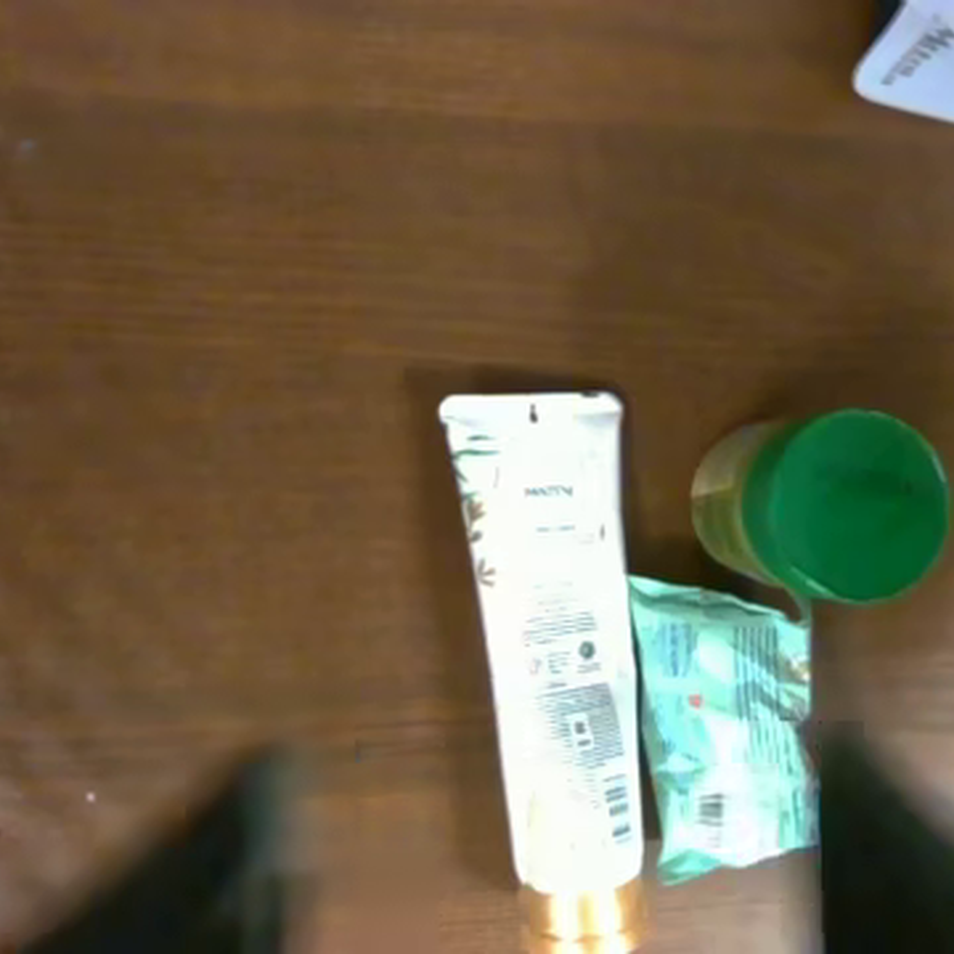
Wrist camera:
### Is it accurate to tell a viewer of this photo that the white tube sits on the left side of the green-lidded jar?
yes

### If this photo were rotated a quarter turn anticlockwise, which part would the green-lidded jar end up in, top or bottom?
top

